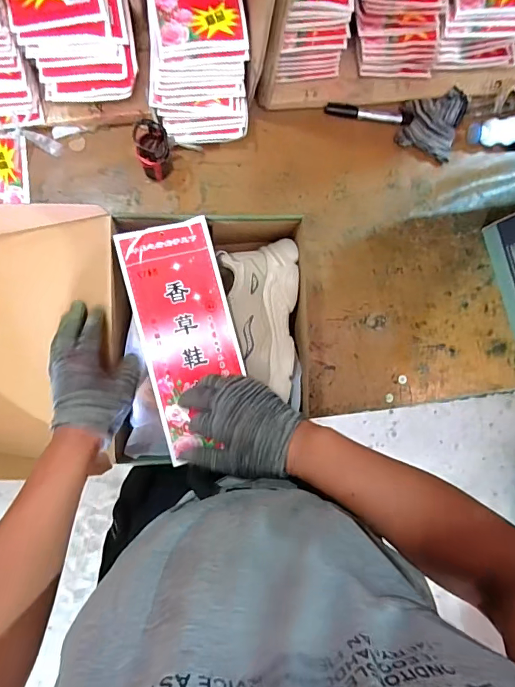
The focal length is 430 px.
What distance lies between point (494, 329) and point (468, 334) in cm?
4.6

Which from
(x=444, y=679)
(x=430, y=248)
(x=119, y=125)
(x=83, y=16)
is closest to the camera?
(x=444, y=679)

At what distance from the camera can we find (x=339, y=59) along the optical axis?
664 mm

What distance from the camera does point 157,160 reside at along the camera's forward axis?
0.608 metres

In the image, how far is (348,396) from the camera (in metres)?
0.703

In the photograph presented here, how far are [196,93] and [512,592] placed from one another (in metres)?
0.681

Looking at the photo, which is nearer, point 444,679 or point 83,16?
point 444,679

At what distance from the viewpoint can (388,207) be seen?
71.3 centimetres

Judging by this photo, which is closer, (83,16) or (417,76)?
(83,16)

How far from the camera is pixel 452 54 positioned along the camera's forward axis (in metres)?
0.693

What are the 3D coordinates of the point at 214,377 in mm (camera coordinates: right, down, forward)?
(-49, 39, 485)

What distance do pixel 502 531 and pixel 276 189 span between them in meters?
0.561

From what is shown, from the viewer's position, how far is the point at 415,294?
0.725m

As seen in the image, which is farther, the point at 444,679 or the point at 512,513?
the point at 512,513

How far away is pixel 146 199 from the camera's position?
67.1 centimetres

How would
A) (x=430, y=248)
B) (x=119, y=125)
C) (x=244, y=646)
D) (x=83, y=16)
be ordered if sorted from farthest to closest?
(x=430, y=248) > (x=119, y=125) > (x=83, y=16) > (x=244, y=646)

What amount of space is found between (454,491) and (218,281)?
358 mm

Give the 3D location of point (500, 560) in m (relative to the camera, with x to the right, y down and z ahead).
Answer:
(0.193, 0.173, 0.341)

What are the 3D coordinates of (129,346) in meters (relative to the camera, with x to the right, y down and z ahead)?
(-0.169, 0.003, 0.566)

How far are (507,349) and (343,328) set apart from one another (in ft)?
0.949

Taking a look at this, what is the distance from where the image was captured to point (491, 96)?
72.9 cm

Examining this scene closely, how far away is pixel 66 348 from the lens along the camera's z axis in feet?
1.664

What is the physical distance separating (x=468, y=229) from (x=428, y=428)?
0.959m
